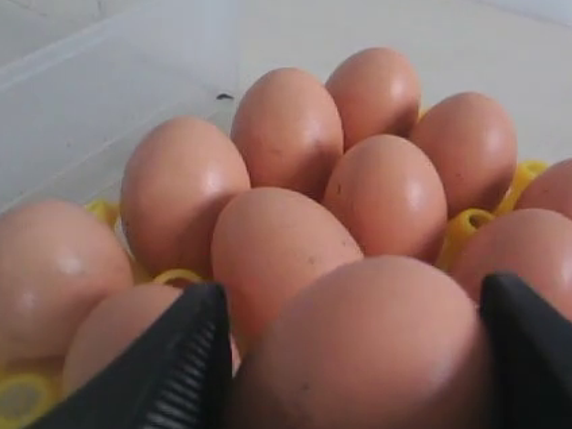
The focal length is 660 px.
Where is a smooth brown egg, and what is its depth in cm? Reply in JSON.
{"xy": [386, 192], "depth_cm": 19.9}
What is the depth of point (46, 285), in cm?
15.9
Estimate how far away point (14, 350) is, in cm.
16.0
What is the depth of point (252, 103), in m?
0.232
